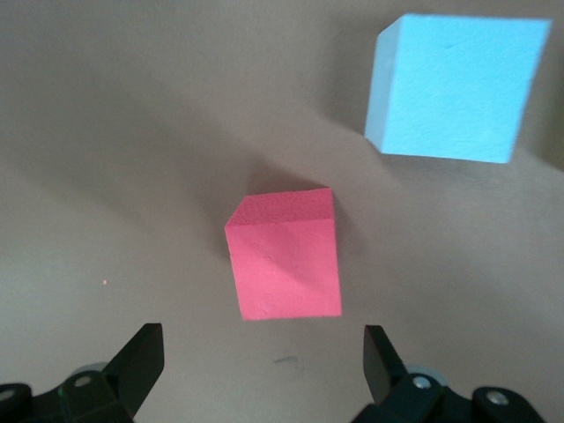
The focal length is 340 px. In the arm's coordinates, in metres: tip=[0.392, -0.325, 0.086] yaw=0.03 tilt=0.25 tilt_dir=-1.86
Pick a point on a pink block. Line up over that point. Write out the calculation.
Pink block: at (280, 233)
Where the gripper would land: (272, 301)
Error right in the image ≈ 0.006 m
Error up in the image ≈ 0.044 m
Image right, in the arm's axes = (cos(yaw), sin(yaw)) = (cos(0.03), sin(0.03)) = (1.000, 0.030)
Image up, in the arm's axes = (-sin(yaw), cos(yaw)) = (-0.030, 1.000)
Move = error right · image right + error up · image up = 0.006 · (1.000, 0.030) + 0.044 · (-0.030, 1.000) = (0.005, 0.044) m
Goal = tip + move = (0.392, -0.325) + (0.005, 0.044) = (0.397, -0.281) m
Length of the move = √(0.005² + 0.044²) = 0.044 m
Lined up before moving (within 0.02 m)? 0.044 ≥ 0.02, so no
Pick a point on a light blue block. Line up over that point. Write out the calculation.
Light blue block: at (453, 77)
Where the gripper would land: (272, 301)
Error right in the image ≈ 0.084 m
Error up in the image ≈ 0.120 m
Image right, in the arm's axes = (cos(yaw), sin(yaw)) = (cos(0.03), sin(0.03)) = (1.000, 0.030)
Image up, in the arm's axes = (-sin(yaw), cos(yaw)) = (-0.030, 1.000)
Move = error right · image right + error up · image up = 0.084 · (1.000, 0.030) + 0.120 · (-0.030, 1.000) = (0.080, 0.123) m
Goal = tip + move = (0.392, -0.325) + (0.080, 0.123) = (0.472, -0.202) m
Length of the move = √(0.080² + 0.123²) = 0.147 m
Lined up before moving (within 0.02 m)? 0.147 ≥ 0.02, so no
